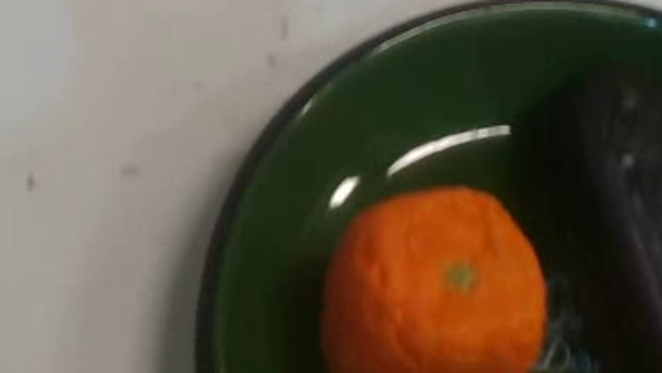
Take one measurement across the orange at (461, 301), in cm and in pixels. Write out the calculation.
True size ≈ 6.0 cm
Edges: (321, 326), (544, 287)
Apparent size = sqrt((544 - 321)^2 + (326 - 287)^2) = 226 px
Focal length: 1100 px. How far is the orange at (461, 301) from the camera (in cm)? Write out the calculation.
Distance from the camera = focal length * true size / apparent size = 1100 * 6.0 / 226 = 29.2 cm
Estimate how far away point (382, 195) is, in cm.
34.4
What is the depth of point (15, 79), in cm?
35.0
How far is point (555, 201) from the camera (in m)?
0.339
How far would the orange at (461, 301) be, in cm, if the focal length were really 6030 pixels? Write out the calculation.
Distance from the camera = focal length * true size / apparent size = 6030 * 6.0 / 226 = 160.1 cm
